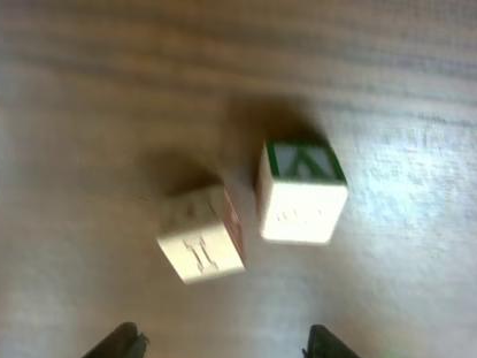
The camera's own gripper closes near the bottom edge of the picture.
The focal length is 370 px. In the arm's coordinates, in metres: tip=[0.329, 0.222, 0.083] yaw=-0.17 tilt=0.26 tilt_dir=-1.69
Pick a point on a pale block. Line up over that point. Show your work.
Pale block: at (199, 241)
Where the gripper would land: (219, 153)
Offset right in the image ~ -0.008 m
Offset up in the image ~ -0.024 m
Image right, in the arm's axes = (cos(yaw), sin(yaw)) = (cos(-0.17), sin(-0.17)) = (0.986, -0.169)
Image up, in the arm's axes = (-sin(yaw), cos(yaw)) = (0.169, 0.986)
Move = offset right * image right + offset up * image up = -0.008 * (0.986, -0.169) + (-0.024) * (0.169, 0.986) = (-0.012, -0.022) m
Target = tip + move = (0.329, 0.222) + (-0.012, -0.022) = (0.317, 0.200) m
Distance to move = sqrt((-0.012)**2 + (-0.022)**2) = 0.025 m
Lined up already (within 0.02 m)? 0.025 >= 0.02, so no
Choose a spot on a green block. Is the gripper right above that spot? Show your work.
Green block: at (301, 161)
Where the gripper would land: (219, 153)
Offset right in the image ~ 0.034 m
Offset up in the image ~ 0.006 m (as if seen from straight overhead; perspective puts the point's pixel below the landing spot)
Image right, in the arm's axes = (cos(yaw), sin(yaw)) = (cos(-0.17), sin(-0.17)) = (0.986, -0.169)
Image up, in the arm's axes = (-sin(yaw), cos(yaw)) = (0.169, 0.986)
Move = offset right * image right + offset up * image up = 0.034 * (0.986, -0.169) + 0.006 * (0.169, 0.986) = (0.035, 0.000) m
Target = tip + move = (0.329, 0.222) + (0.035, 0.000) = (0.364, 0.222) m
Distance to move = sqrt(0.035**2 + 0.000**2) = 0.035 m
Lined up (within 0.02 m)? 0.035 >= 0.02, so no
